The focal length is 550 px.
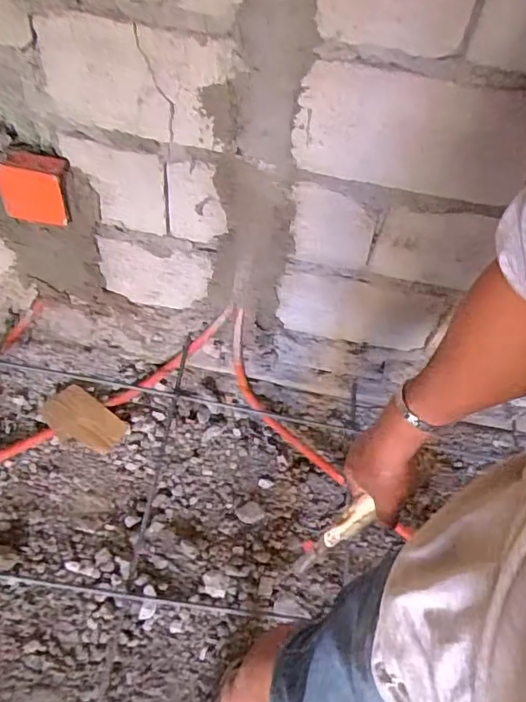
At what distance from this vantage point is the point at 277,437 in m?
1.27

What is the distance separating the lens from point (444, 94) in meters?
0.79

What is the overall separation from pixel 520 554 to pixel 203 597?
888 mm

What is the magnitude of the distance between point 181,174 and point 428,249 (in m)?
0.49

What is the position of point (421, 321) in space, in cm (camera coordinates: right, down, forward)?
(35.5, -6.6, 121.3)

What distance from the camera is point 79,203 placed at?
1102 millimetres

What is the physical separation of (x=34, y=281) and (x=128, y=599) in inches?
28.22

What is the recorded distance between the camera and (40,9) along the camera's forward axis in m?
0.80

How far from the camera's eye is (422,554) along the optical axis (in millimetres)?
405

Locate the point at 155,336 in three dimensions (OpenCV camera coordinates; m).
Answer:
(-0.255, -0.035, 1.311)

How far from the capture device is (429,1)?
0.70 meters

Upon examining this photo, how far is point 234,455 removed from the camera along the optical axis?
48.82 inches

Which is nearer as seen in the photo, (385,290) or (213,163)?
(213,163)

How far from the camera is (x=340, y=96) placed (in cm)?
81.6

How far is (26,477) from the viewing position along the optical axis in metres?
1.18

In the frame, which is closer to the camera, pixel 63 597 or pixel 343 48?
pixel 343 48

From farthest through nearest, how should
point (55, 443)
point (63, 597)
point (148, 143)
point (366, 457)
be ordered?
1. point (55, 443)
2. point (63, 597)
3. point (148, 143)
4. point (366, 457)

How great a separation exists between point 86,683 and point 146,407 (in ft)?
1.74

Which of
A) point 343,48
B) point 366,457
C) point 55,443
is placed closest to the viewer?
point 366,457

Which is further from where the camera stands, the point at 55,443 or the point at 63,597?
the point at 55,443

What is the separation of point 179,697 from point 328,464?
52.2 centimetres

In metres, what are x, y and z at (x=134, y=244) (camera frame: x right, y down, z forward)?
(-0.274, -0.229, 1.172)

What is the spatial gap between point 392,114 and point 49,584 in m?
1.01
